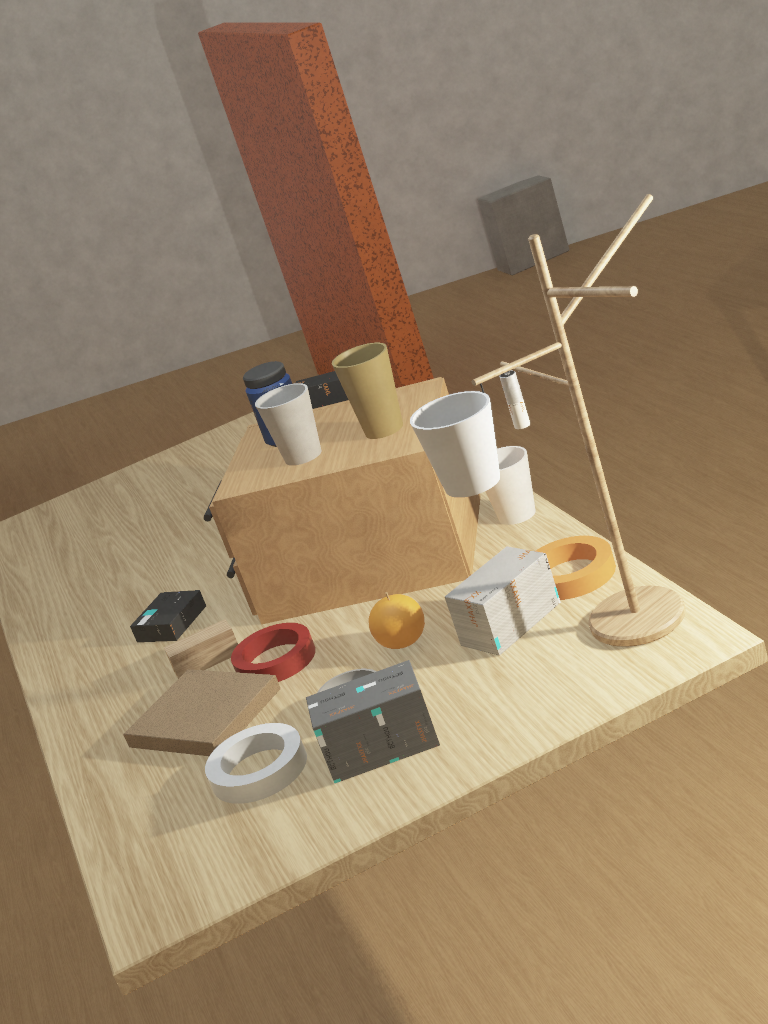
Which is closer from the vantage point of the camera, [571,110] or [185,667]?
[185,667]

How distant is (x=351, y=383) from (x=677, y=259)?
3.01m

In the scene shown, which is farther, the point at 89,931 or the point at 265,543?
the point at 89,931

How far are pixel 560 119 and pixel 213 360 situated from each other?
1471 millimetres

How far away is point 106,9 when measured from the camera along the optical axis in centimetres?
471.5

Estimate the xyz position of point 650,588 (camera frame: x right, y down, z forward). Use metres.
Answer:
(0.311, 0.089, 1.690)

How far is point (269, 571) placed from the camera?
1.90 m

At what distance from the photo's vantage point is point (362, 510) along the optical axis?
184.5cm

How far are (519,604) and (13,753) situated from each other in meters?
1.74

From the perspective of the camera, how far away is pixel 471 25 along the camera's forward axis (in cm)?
479.5

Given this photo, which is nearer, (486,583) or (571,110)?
(486,583)

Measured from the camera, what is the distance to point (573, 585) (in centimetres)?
174.5

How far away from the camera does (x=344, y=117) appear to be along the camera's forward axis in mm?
3556

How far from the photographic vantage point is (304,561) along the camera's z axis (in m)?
1.89

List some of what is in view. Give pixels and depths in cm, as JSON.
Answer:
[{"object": "cup", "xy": [291, 422], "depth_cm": 185.2}]

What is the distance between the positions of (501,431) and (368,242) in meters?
0.61

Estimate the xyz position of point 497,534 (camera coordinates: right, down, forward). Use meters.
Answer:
(0.154, 0.030, 1.962)

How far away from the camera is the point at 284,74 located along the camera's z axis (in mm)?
3607
